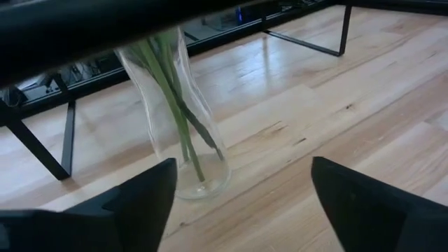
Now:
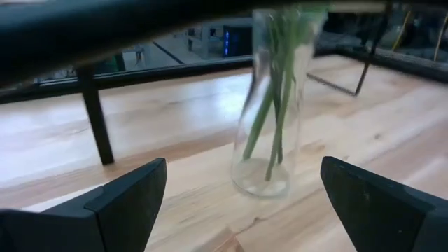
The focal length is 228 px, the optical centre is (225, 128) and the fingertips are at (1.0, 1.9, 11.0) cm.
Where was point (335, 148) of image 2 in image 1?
[294, 129]
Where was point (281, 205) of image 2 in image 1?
[212, 205]
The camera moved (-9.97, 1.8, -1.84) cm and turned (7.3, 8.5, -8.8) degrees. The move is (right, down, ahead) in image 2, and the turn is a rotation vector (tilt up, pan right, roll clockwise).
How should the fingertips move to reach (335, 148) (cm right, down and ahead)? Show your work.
Same point in image 1: (294, 129)
Lens distortion: small
Without the rotation = (294, 129) rotated by (-7.3, -8.5, 8.8) degrees = (256, 165)
Shift in x = 256 - 335 = -79 px
Pixels from centre = 256 - 225 = 31 px
Depth = (focal length × move right - pixels from centre × move ahead) / shift = (228 × (-9.97) - 31 × (-1.84)) / (-79) = (-2273.16 - (-57.04)) / (-79) = -2216.12 / (-79) = 28.1 cm
Right of the camera ≈ 13.7 cm
Down from the camera ≈ 2.5 cm
Offset = (right, down, depth) - fingertips = (13.7, 2.5, 28.1) - (1.0, 1.9, 11.0) = (12.7, 0.6, 17.1) cm
If I closed now, would that point be between the fingertips? no
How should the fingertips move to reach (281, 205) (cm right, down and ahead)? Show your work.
Same point in image 1: (212, 205)
Lens distortion: small
Without the rotation = (212, 205) rotated by (-7.3, -8.5, 8.8) degrees = (161, 235)
Shift in x = 161 - 281 = -120 px
Pixels from centre = 161 - 225 = -64 px
Depth = (focal length × move right - pixels from centre × move ahead) / shift = (228 × (-9.97) - (-64) × (-1.84)) / (-120) = (-2273.16 - 117.76) / (-120) = -2390.92 / (-120) = 19.9 cm
Right of the camera = (x - centre x) × depth / focal length = (281 - 225) × 19.9 / 228 = 4.9 cm
Down from the camera = (y - centre y) × depth / focal length = (205 - 128) × 19.9 / 228 = 6.7 cm
Offset = (right, down, depth) - fingertips = (4.9, 6.7, 19.9) - (1.0, 1.9, 11.0) = (3.9, 4.8, 8.9) cm
If I closed now, would that point be between the fingertips? no
